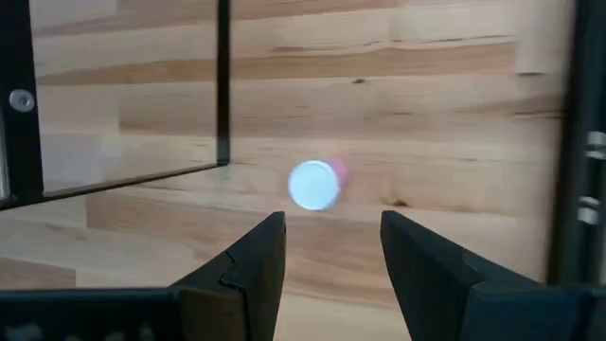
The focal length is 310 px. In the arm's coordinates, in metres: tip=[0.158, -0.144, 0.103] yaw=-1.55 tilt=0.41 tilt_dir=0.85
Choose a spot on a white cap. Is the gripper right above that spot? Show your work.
White cap: pixel (314, 188)
Spot straight below the gripper: (375, 183)
Offset right in the picture ≈ -0.025 m
Offset up in the picture ≈ 0.004 m
Picture right, in the arm's axes = (cos(yaw), sin(yaw)) = (cos(-1.55), sin(-1.55)) = (0.021, -1.000)
Picture up, in the arm's axes = (-sin(yaw), cos(yaw)) = (1.000, 0.021)
Move = offset right × picture right + offset up × picture up = -0.025 × (0.021, -1.000) + 0.004 × (1.000, 0.021) = (0.003, 0.025) m
Goal = tip + move = (0.158, -0.144) + (0.003, 0.025) = (0.161, -0.119) m
Length of the move = √(0.003² + 0.025²) = 0.025 m
Lined up (within 0.02 m)? 0.025 ≥ 0.02, so no
